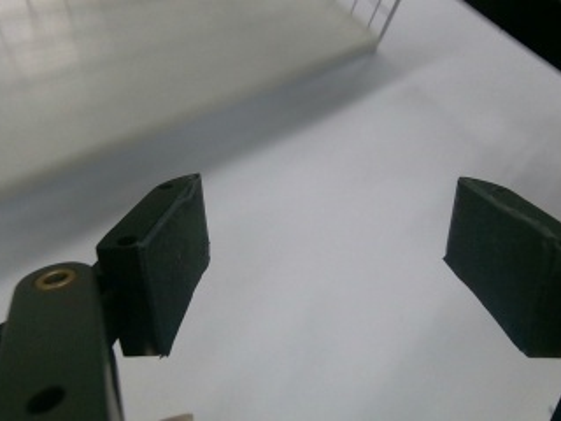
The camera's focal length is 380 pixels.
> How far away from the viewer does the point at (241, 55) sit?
31.0 cm.
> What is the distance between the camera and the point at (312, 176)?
27.9 cm.
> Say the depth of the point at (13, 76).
24.6 cm.
